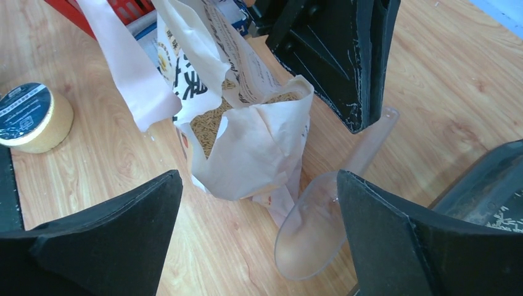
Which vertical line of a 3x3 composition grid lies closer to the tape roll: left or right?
left
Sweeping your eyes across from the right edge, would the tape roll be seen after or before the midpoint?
after
